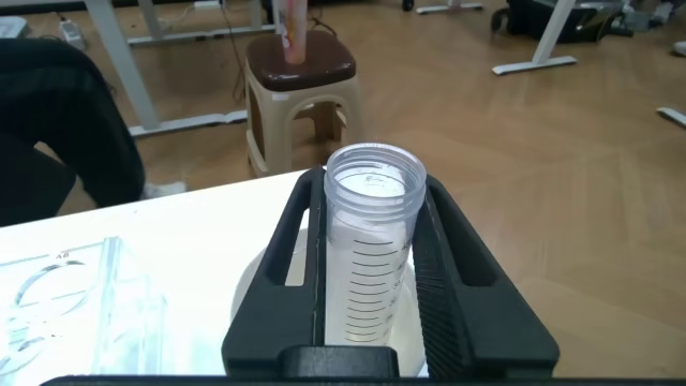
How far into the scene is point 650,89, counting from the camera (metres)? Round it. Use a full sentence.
Point 650,89 is at a depth of 1.83 m.

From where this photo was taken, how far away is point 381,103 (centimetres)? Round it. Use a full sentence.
Seen from the camera, point 381,103 lies at a depth of 167 cm.

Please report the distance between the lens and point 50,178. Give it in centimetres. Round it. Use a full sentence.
Looking through the camera, point 50,178 is about 73 cm away.

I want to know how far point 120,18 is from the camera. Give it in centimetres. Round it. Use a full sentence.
Along the camera's viewing axis, point 120,18 is 233 cm out.

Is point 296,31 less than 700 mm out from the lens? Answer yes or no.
No.

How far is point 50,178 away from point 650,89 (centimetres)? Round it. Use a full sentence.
Point 650,89 lies at a distance from point 50,178 of about 257 cm.

